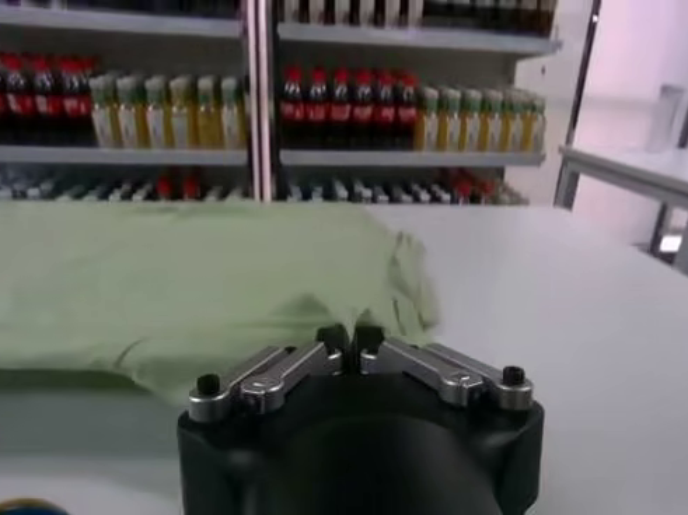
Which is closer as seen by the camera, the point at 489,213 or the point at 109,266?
the point at 109,266

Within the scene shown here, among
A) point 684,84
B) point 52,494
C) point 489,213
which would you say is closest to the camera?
point 52,494

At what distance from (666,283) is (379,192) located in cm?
117.0

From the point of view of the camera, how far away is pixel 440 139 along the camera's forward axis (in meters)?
1.47

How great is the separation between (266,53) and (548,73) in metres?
0.92

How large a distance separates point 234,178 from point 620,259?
1.33 meters

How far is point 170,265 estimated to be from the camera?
444 millimetres

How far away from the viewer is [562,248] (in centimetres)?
54.5

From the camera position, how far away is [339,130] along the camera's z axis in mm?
1449

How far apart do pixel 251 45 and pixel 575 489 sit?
125.3 cm

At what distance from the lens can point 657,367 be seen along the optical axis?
0.33m

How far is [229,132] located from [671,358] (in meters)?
1.29

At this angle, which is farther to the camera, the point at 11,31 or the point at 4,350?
the point at 11,31

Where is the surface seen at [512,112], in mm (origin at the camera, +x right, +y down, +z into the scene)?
(544, -469, 1462)

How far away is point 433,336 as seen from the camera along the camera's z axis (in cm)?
36.0

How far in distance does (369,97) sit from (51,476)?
1344 mm

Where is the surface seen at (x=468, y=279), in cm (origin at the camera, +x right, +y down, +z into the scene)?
(12.6, 2.2, 45.9)

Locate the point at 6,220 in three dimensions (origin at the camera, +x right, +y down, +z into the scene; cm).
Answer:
(-38.7, -4.3, 53.7)

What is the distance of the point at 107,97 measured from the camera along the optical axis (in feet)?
4.36

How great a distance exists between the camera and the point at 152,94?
1.34 m

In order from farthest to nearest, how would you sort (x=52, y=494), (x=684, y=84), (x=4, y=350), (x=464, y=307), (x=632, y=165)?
(x=684, y=84) > (x=632, y=165) > (x=464, y=307) > (x=4, y=350) > (x=52, y=494)

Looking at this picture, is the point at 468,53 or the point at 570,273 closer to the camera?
the point at 570,273

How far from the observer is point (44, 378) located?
1.027ft
